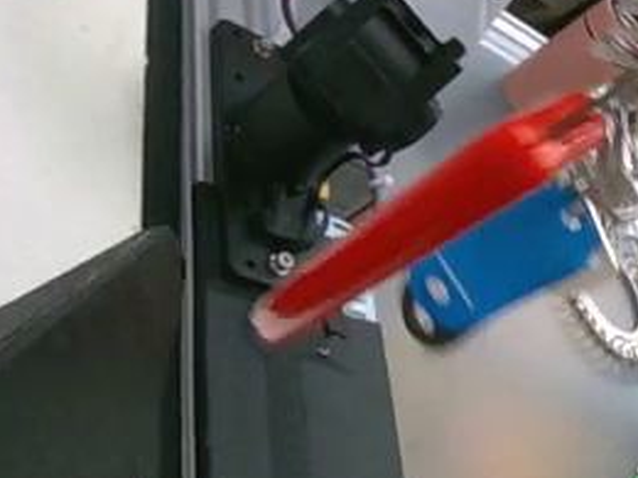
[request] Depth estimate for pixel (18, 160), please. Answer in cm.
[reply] Around 49.3 cm
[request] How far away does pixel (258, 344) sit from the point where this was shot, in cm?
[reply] Around 53.4 cm
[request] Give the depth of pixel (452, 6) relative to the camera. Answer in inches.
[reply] Around 20.1 in
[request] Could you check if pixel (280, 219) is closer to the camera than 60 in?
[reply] Yes
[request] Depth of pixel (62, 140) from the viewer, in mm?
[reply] Around 517 mm
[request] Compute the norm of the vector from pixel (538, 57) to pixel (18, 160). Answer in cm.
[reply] Around 52.8 cm
